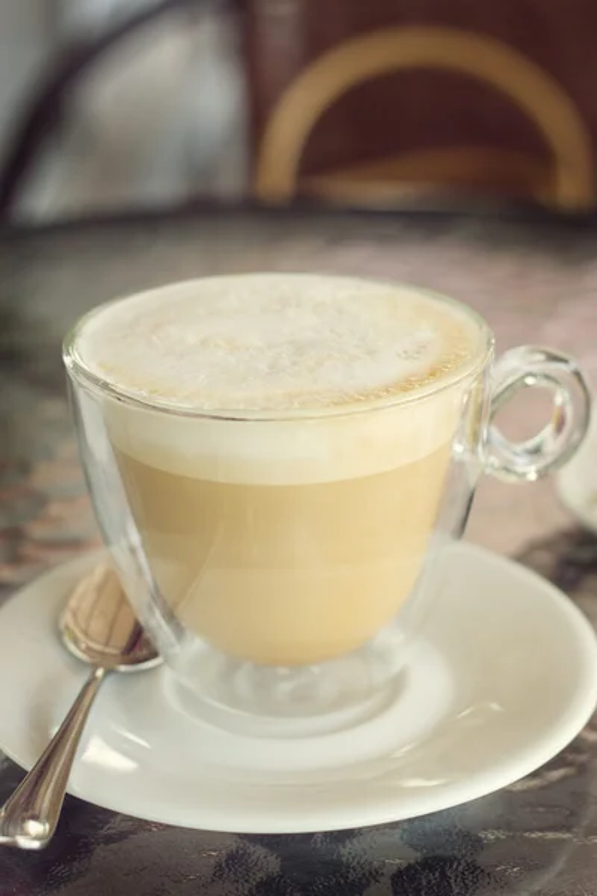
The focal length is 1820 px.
**Depth comparison between the cup handle near (558, 424) and the cappuccino: which is farther? Return JSON.**
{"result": "cup handle"}

**Need depth of the glass cup near (302, 526) from the camera. [mm] Roughly is fine. Return JSON.**
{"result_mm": 381}

**I want to know how far the point at (255, 518) is from the camera. [mm] Roughly is fine. Return JSON.**
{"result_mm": 380}

**The point at (433, 427) is how far from the camera? [mm] Roughly is fine. Return JSON.**
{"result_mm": 387}

**Measure the straight-line distance from the cup handle near (558, 424) to the cappuccino near (282, 448). [mm] Roughly is fine. Return JSON.**
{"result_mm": 87}

